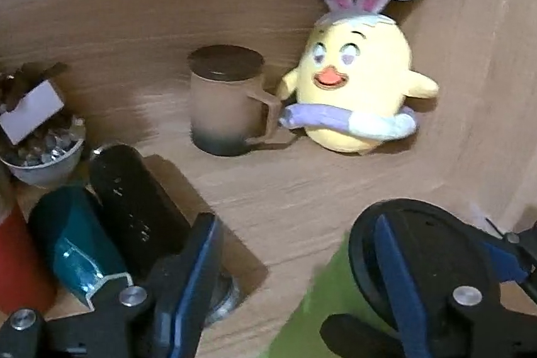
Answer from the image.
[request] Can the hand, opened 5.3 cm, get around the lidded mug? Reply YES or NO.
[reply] NO
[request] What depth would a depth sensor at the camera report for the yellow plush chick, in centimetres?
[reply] About 44.6 cm
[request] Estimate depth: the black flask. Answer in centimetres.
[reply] About 29.9 cm
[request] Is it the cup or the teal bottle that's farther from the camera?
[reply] The teal bottle
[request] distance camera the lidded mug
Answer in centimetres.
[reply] About 43.8 cm
